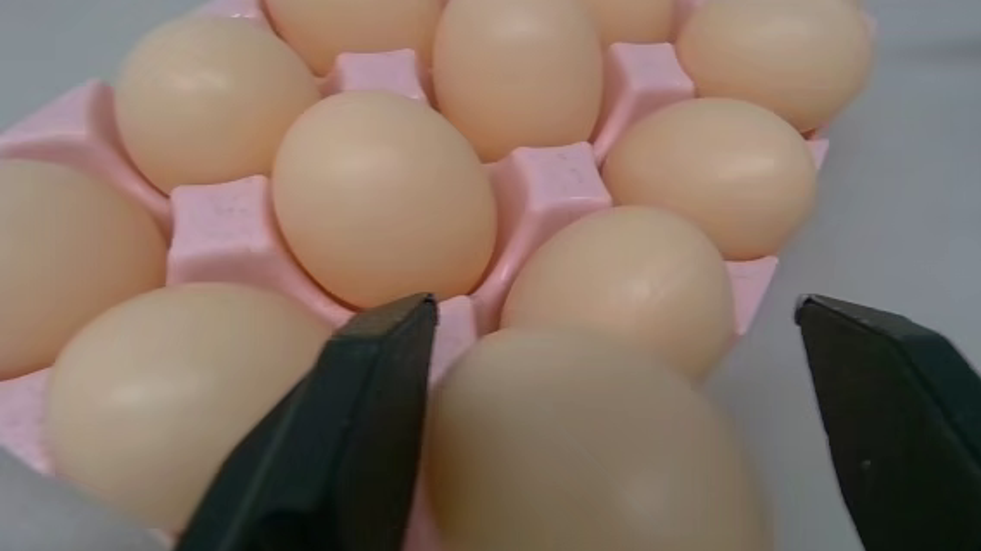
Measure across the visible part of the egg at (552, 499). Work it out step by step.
Real size: about 4.3 cm
Endpoints: (432, 503), (760, 494)
Size in the image = sqrt((760 - 432)^2 + (503 - 494)^2) = 328 px
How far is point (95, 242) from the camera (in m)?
0.11
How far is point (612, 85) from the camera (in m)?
0.16
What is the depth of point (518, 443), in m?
0.08
